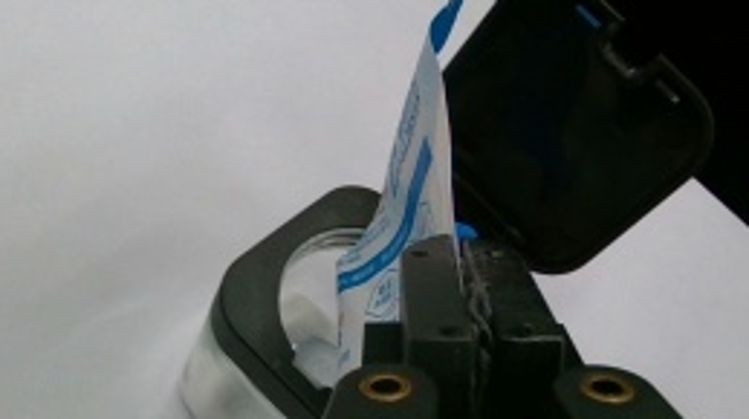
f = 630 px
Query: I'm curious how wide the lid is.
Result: About 75 mm, judging by the image.
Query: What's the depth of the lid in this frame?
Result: Depth: 182 mm.
